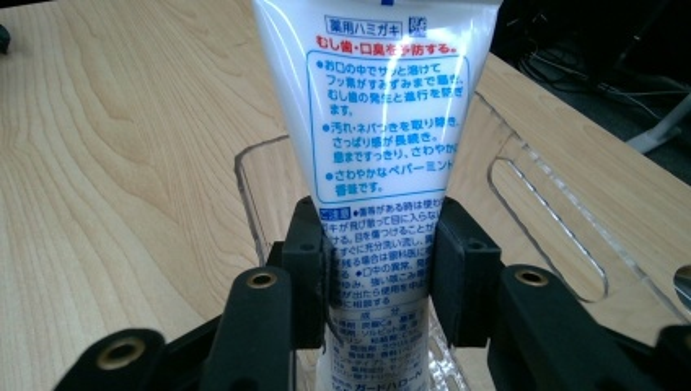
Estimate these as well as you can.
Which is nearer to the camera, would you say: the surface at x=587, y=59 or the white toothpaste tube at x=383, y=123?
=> The white toothpaste tube at x=383, y=123.
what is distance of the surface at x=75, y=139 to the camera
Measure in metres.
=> Around 0.255 m.
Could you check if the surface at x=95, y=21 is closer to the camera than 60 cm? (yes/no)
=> Yes.
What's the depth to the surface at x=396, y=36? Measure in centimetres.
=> Around 7.3 cm.
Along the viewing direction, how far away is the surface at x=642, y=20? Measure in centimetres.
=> Around 148.3 cm.
